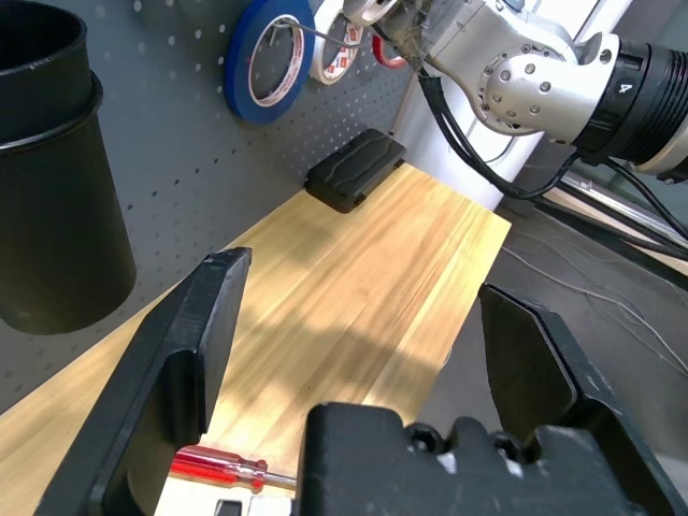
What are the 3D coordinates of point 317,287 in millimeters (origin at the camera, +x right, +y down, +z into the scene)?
(-27, 34, 519)

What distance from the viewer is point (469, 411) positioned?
110.8 cm

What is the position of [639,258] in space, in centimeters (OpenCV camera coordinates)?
(134.2, -0.3, 188.4)

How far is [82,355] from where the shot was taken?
1.293 feet

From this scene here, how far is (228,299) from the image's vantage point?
0.105 metres

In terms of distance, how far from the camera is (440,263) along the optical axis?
59.6cm

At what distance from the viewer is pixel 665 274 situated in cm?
185.4

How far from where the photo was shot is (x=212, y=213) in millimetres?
440

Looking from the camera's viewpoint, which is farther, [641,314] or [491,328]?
[641,314]

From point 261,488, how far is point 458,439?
0.342m

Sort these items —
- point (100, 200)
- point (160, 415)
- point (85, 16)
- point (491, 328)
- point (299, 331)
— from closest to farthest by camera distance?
point (160, 415) < point (491, 328) < point (100, 200) < point (85, 16) < point (299, 331)

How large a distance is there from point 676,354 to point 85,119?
1.972m

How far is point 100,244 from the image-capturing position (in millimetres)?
181

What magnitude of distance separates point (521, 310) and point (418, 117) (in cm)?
96.8

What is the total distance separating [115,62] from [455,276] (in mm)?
461

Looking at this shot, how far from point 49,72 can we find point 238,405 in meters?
0.331

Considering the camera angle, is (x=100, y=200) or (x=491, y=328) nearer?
(x=491, y=328)

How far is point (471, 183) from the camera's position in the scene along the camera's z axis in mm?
1060

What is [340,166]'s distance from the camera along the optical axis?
63.6 centimetres

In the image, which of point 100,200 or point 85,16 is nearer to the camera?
point 100,200

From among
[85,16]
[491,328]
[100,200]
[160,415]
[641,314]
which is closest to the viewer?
[160,415]

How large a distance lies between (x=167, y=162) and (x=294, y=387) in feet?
0.784

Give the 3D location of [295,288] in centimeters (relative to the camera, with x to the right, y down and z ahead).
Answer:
(-5.4, 3.5, 50.9)
